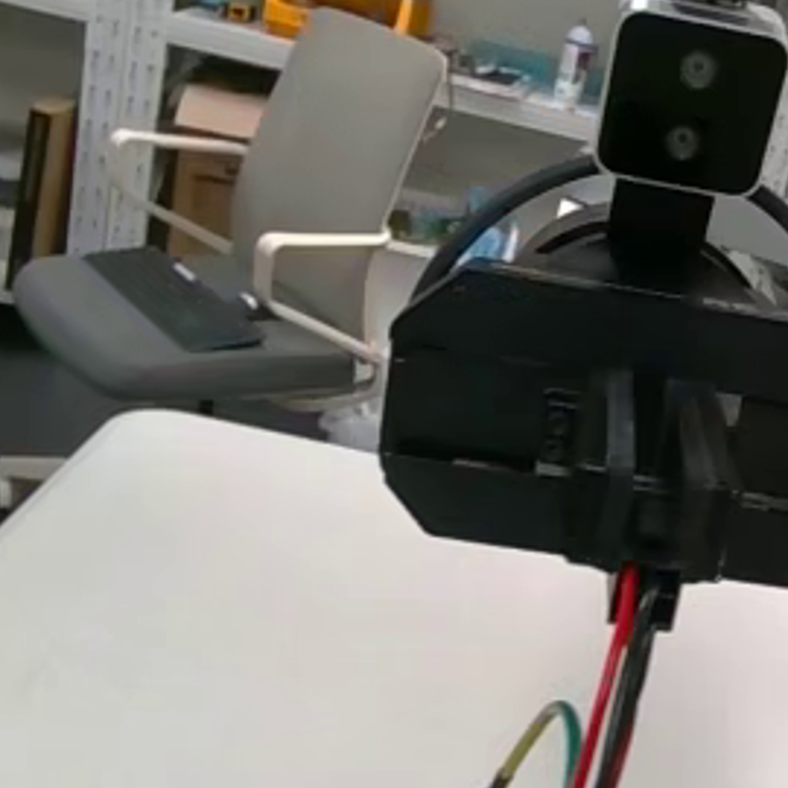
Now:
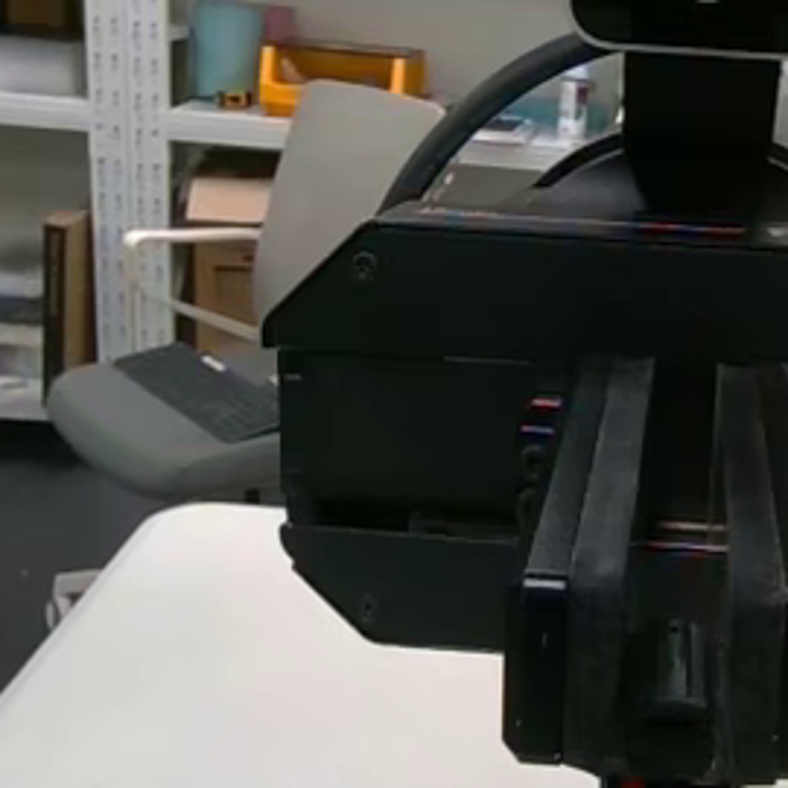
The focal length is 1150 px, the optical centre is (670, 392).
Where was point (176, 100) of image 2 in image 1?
[179, 4]
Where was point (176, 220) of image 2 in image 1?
[163, 124]
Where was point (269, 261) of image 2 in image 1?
[256, 181]
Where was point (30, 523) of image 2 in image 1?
out of view
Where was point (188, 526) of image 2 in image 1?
[153, 431]
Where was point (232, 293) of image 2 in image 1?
[208, 203]
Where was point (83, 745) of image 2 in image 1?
[35, 623]
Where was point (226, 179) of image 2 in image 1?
[218, 90]
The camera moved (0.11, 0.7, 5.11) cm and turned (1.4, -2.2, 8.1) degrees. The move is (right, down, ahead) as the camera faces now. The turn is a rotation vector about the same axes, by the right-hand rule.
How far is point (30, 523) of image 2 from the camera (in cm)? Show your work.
In image 1: out of view, so can't triangulate
Depth by eye ≈ 239.1 cm
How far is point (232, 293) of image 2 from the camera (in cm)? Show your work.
In image 1: (208, 203)
Lens distortion: small
Without the rotation = (208, 203) rotated by (-1.4, 2.2, -8.1) degrees = (240, 297)
Shift in x = 240 - 232 = 8 px, too small to triangulate
Depth by eye ≈ 250.4 cm
